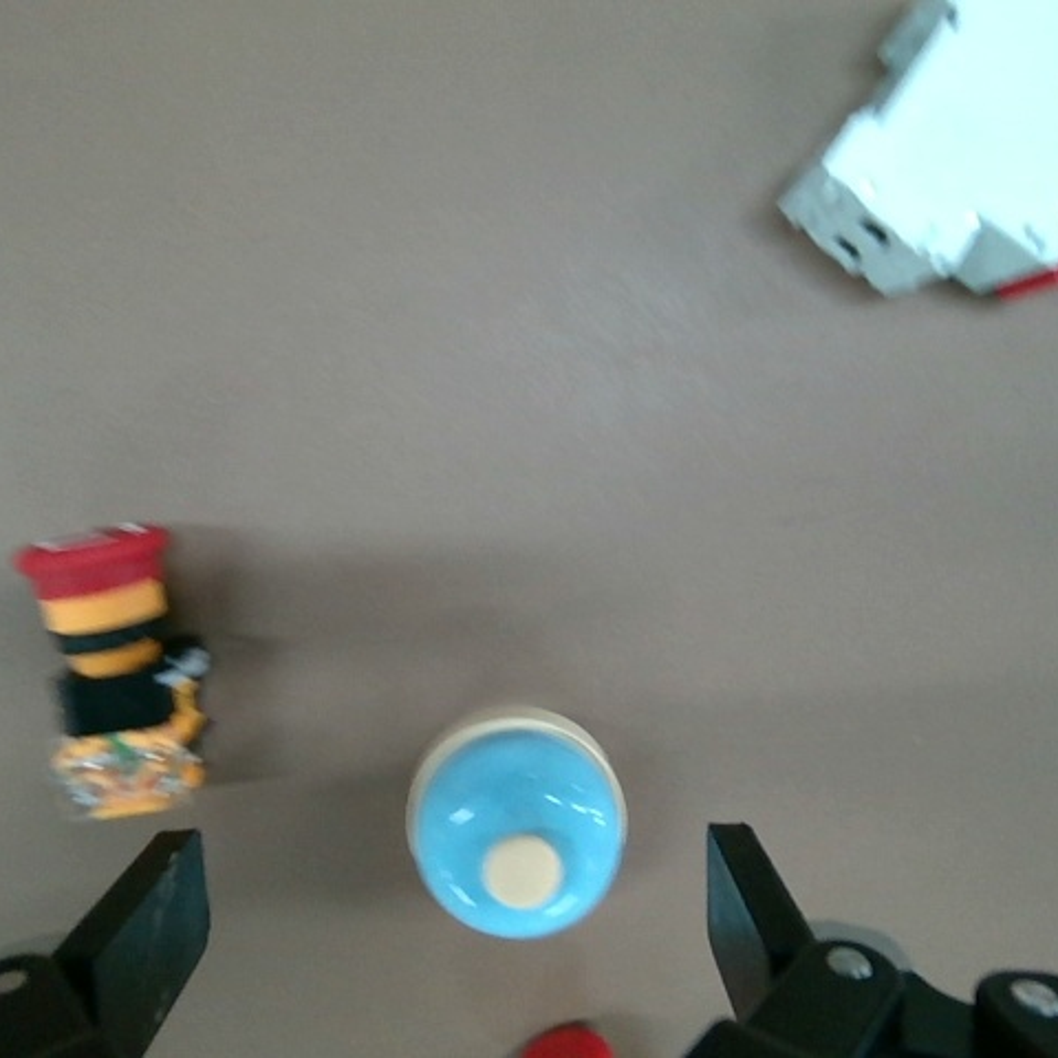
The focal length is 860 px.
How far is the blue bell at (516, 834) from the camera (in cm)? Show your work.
Physical size ≈ 6.2 cm
Opposite edges: (516, 708), (516, 937)
Apparent size = 937 - 708 = 229 px
Distance = focal length · physical size / apparent size = 860 · 6.2 / 229 = 23.3 cm
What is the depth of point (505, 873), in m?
0.223
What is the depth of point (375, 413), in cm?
25.1
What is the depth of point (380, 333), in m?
0.249
